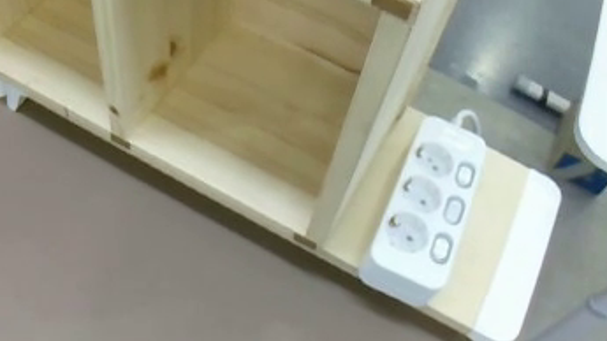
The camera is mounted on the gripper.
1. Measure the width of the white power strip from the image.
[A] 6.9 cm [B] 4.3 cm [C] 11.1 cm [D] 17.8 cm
A
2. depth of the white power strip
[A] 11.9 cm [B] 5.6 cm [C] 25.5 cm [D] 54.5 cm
D
